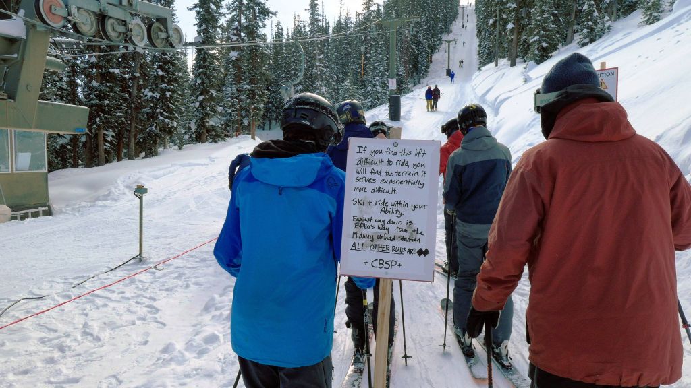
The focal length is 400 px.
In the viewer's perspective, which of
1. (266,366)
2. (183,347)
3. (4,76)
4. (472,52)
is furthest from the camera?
(472,52)

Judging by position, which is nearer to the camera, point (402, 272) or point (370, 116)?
point (402, 272)

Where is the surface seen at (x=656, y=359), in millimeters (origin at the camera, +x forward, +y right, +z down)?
(1585, 1242, 662)

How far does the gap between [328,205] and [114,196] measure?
13.9 metres

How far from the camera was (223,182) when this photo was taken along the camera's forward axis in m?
15.4

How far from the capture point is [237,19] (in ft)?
96.1

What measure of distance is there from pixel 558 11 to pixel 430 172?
127 feet

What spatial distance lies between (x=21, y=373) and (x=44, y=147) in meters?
13.2

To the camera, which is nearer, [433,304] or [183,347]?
[183,347]

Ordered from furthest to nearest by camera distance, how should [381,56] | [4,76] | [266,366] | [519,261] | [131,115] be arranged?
[381,56], [131,115], [4,76], [266,366], [519,261]

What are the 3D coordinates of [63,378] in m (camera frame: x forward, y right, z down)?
(3.66, -2.61, 1.71)

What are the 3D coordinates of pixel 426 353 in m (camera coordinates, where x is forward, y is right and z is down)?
(3.86, 0.79, 1.56)

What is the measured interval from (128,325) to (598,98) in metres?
5.13

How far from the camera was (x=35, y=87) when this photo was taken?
11.9 metres

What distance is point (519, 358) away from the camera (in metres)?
3.72

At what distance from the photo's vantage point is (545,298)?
5.62ft

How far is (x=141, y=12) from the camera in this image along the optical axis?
1069 cm

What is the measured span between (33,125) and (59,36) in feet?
12.7

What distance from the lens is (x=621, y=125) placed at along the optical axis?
1.60m

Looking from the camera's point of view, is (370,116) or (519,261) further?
(370,116)

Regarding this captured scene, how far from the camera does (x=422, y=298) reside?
203 inches

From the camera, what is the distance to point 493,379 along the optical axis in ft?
11.2

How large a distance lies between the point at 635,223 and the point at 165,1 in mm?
33011
